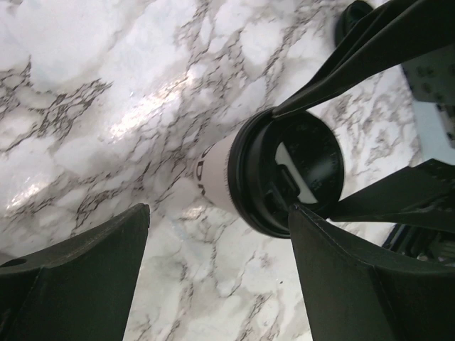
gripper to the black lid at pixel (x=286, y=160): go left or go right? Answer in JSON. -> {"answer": "right"}
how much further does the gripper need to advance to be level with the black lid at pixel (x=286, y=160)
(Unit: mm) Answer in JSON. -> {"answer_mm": 37}
